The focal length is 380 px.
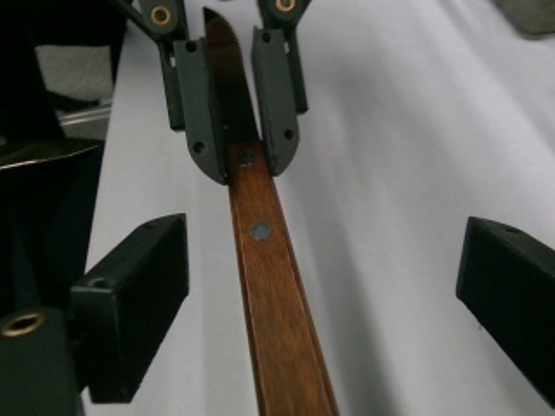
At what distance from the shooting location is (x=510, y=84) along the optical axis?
20.7cm

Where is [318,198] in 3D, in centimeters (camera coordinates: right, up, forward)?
(2.0, 0.5, 18.2)

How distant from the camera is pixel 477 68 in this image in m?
0.217

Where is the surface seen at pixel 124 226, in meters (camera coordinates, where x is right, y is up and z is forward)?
(-0.076, -0.009, 0.188)

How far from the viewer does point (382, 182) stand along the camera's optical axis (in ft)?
0.598

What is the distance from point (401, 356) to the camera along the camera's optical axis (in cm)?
13.9

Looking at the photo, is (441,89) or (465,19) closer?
(441,89)

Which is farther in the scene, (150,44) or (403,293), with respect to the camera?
(150,44)

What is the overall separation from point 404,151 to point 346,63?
0.080 metres

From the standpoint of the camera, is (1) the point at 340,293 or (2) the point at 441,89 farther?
(2) the point at 441,89

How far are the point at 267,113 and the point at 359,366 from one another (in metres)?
0.097

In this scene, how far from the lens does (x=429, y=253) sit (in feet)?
0.521

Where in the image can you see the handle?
(273, 286)

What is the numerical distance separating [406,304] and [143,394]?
0.353ft

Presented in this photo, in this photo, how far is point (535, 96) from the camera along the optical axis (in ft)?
0.655

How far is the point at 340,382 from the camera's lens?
0.137 meters

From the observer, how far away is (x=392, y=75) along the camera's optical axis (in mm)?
223

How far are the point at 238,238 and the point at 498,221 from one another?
12.8 cm
